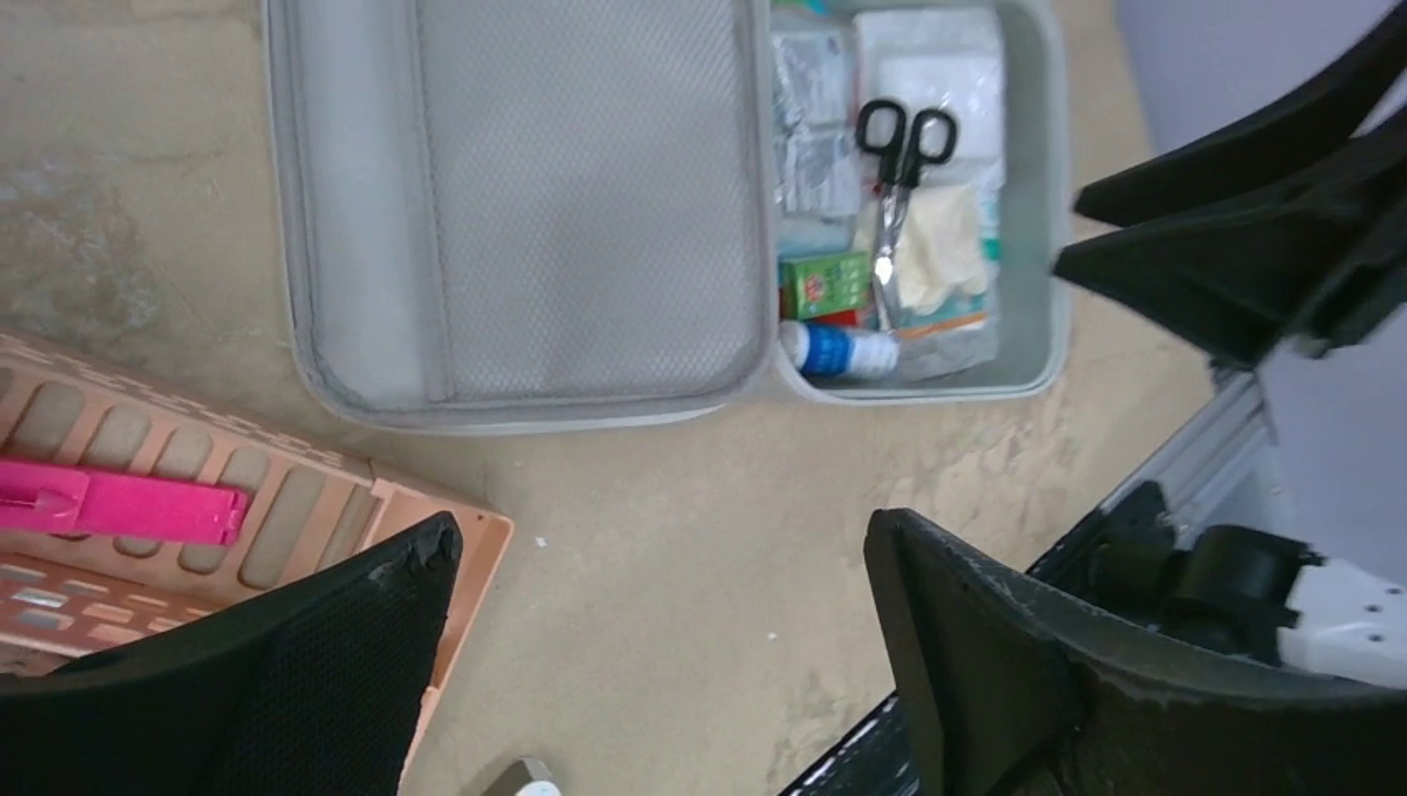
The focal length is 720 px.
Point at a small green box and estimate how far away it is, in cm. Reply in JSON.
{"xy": [823, 281], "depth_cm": 42.1}
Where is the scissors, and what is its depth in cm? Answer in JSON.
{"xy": [901, 153], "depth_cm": 43.1}
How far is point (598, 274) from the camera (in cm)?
32.6
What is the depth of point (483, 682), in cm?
37.3
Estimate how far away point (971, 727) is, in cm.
10.8
